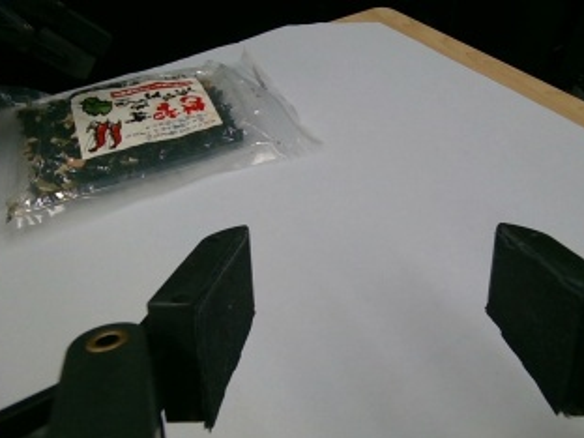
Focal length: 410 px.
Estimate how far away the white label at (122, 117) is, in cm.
35.8
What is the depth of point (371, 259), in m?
0.289
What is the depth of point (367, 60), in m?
0.485
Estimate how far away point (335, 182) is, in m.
0.344
